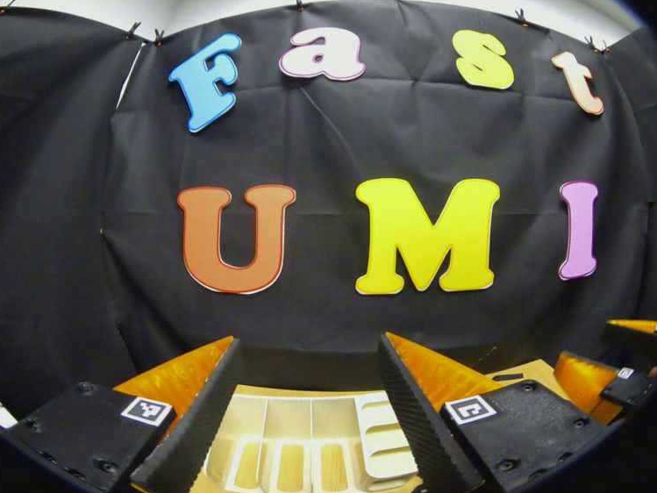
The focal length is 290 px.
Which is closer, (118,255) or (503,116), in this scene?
(503,116)

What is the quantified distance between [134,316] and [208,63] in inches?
33.87

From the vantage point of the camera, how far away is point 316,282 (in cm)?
59.5

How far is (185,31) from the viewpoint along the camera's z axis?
53.7 centimetres

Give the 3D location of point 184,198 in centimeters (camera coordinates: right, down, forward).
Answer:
(-34.4, -12.6, 59.3)

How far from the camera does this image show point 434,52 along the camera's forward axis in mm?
491

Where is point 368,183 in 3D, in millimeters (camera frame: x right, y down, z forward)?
(84, -144, 549)

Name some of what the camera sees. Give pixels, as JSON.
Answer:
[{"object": "white bookshelf", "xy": [310, 455]}]

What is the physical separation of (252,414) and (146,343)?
48.5cm

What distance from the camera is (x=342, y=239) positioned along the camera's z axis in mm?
576

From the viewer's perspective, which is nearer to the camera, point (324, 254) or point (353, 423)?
point (353, 423)

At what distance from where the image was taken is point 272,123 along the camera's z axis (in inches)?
22.35

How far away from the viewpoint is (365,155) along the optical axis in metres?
0.549

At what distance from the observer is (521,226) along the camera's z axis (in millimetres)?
539

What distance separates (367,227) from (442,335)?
1.175 ft

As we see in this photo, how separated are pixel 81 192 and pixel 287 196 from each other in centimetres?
55.5

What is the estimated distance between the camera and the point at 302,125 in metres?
0.562
